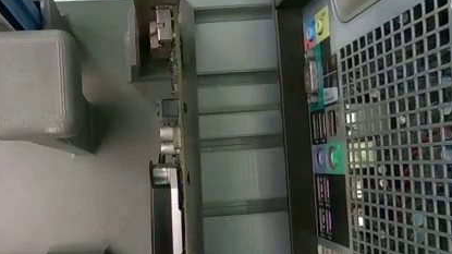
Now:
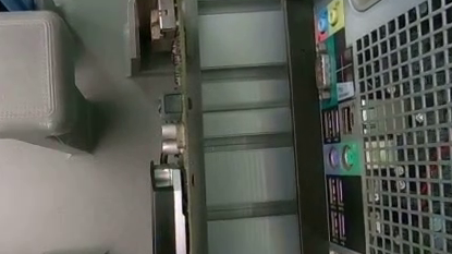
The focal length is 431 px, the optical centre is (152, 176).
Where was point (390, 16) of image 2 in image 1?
[371, 27]
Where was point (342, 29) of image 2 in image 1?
[328, 38]
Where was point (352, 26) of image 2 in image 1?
[336, 36]
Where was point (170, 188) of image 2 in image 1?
[167, 185]
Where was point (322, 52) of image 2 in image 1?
[310, 59]
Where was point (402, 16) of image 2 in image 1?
[383, 26]
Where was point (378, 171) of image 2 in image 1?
[360, 170]
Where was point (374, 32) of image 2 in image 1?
[355, 42]
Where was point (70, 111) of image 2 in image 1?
[78, 117]
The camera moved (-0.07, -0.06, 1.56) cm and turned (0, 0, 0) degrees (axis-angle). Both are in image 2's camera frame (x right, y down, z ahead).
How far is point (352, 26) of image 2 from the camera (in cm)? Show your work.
In image 1: (336, 36)
Lens distortion: small
With the camera's turn undone = (336, 36) rotated by (0, 0, 0) degrees = (336, 36)
Disparity in x = 336 - 352 = -16 px
Pixels from centre = 336 - 152 = 184 px
Depth = (focal length * move right - pixels from centre * move ahead) / disparity = (431 * (-0.07) - 184 * 1.56) / (-16) = (-30.17 - 287.04) / (-16) = -317.21 / (-16) = 19.8 cm
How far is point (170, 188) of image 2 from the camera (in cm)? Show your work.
In image 1: (167, 185)
Lens distortion: small
With the camera's turn undone = (167, 185) rotated by (0, 0, 0) degrees = (167, 185)
Disparity in x = 167 - 170 = -3 px, too small to triangulate
Estimated depth: about 16.8 cm
